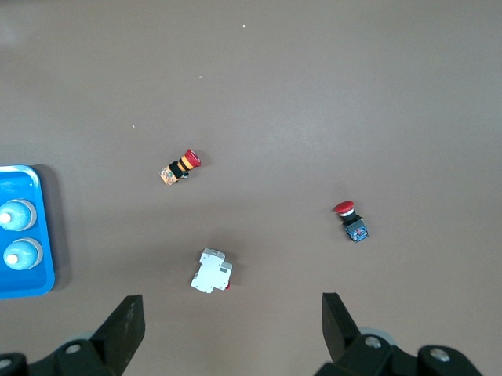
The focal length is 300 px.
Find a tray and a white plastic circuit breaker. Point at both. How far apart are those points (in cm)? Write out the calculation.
Tray: at (20, 182), depth: about 61.0 cm
White plastic circuit breaker: at (213, 274), depth: about 59.8 cm
Gap across the image: about 43.6 cm
Depth gap = 61.0 - 59.8 = 1.2 cm
Straight-line distance = sqrt(gap across the image^2 + depth gap^2) = sqrt(43.6^2 + 1.2^2) = 43.6 cm
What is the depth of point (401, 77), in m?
0.596
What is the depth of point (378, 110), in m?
0.602
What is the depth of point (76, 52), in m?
0.588
